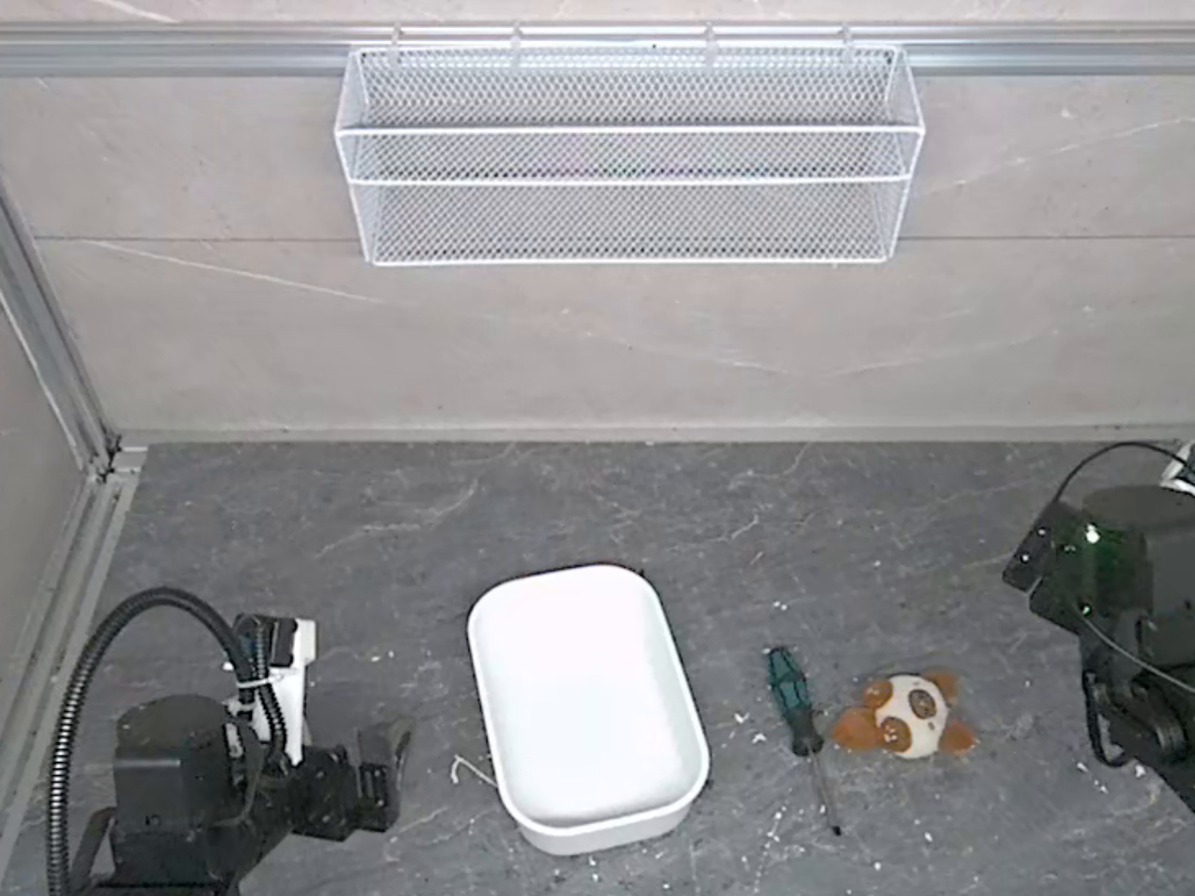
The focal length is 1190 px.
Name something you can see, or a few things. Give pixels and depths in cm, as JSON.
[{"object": "white wire mesh basket", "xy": [439, 166], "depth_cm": 90.0}, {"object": "white plastic bin", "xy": [596, 729], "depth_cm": 101.3}]
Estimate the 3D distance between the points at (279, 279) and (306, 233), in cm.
7.3
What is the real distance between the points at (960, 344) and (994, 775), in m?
0.431
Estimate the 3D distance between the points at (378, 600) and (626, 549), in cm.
23.7
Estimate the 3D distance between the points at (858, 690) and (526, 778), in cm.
29.3
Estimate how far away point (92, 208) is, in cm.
105.5
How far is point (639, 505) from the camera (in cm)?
117.7
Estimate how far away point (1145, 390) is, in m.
1.235
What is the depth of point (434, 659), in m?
1.058
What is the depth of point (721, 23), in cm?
92.9
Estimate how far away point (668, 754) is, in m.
0.994
